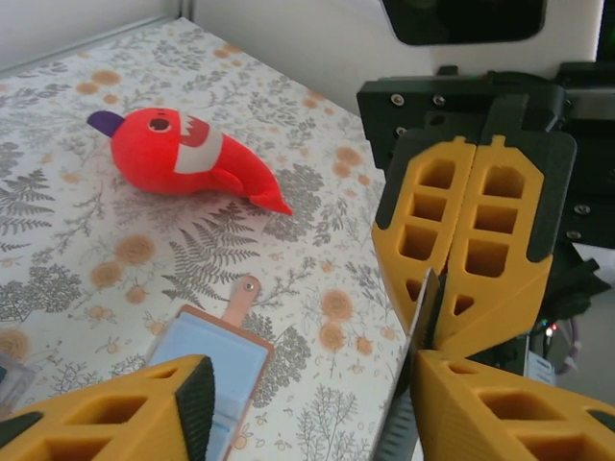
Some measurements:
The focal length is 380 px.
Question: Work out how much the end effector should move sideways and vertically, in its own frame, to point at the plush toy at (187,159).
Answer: To line the gripper up with the plush toy at (187,159) in its own frame, it should move 133 millimetres to the left and 36 millimetres down.

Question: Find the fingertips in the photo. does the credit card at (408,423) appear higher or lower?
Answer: In the photo, the credit card at (408,423) appears lower than the fingertips.

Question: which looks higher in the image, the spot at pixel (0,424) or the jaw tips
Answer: In the image, the jaw tips appear higher than the spot at pixel (0,424).

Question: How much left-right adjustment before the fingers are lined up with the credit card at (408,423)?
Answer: Roughly 25 millimetres to the right.

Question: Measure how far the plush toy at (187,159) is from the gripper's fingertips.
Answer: Around 366 millimetres to the plush toy at (187,159).

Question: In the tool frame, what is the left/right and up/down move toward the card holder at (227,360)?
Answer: Shift 78 millimetres to the left and 197 millimetres down.

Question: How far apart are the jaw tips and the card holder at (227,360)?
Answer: The gap is 294 millimetres.

